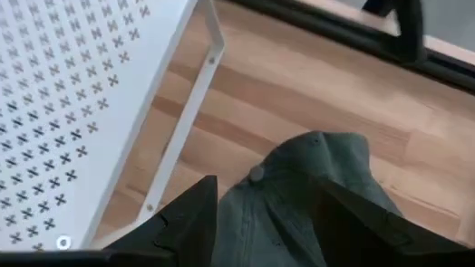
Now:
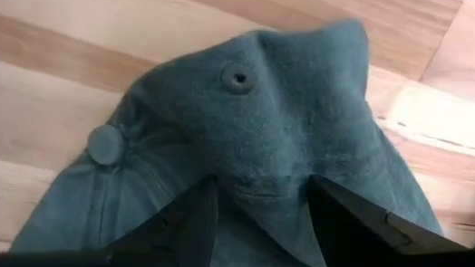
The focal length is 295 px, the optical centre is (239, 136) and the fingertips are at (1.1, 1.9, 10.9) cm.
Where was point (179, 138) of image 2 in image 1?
[287, 175]
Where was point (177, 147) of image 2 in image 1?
[285, 181]
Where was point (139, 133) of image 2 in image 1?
[271, 170]
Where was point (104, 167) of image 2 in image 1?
[252, 184]
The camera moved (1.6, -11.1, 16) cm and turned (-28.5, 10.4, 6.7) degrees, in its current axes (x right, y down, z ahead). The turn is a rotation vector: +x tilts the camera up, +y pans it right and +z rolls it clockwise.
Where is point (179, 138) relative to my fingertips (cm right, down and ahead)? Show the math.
Same point in image 1: (287, 175)
Lens distortion: small
Corrected for the turn = (287, 175) rotated by (28.5, -10.4, -6.7) degrees = (229, 20)
Disparity in y = 20 − 138 = -118 px
Pixels from centre = 20 − 136 = -116 px
Depth = (focal length × move down − pixels from centre × move ahead) / disparity = (295 × (-11.1) − (-116) × 16) / (-118) = (-3274.5 − (-1856)) / (-118) = -1418.5 / (-118) = 12.0 cm
Right of the camera = (x − centre x) × depth / focal length = (179 − 239) × 12.0 / 295 = -2.4 cm
Down from the camera = (y − centre y) × depth / focal length = (138 − 136) × 12.0 / 295 = 0.1 cm
Offset = (right, down, depth) − fingertips = (-2.4, 0.1, 12.0) − (1.1, 1.9, 10.9) = (-3.5, -1.8, 1.1) cm
Between the fingers? no
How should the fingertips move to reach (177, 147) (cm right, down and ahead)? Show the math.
Same point in image 1: (285, 181)
Lens distortion: small
Corrected for the turn = (285, 181) rotated by (28.5, -10.4, -6.7) degrees = (227, 27)
Disparity in y = 27 − 147 = -120 px
Pixels from centre = 27 − 136 = -109 px
Depth = (focal length × move down − pixels from centre × move ahead) / disparity = (295 × (-11.1) − (-109) × 16) / (-120) = (-3274.5 − (-1744)) / (-120) = -1530.5 / (-120) = 12.8 cm
Right of the camera = (x − centre x) × depth / focal length = (177 − 239) × 12.8 / 295 = -2.7 cm
Down from the camera = (y − centre y) × depth / focal length = (147 − 136) × 12.8 / 295 = 0.5 cm
Offset = (right, down, depth) − fingertips = (-2.7, 0.5, 12.8) − (1.1, 1.9, 10.9) = (-3.8, -1.4, 1.9) cm
Between the fingers? no
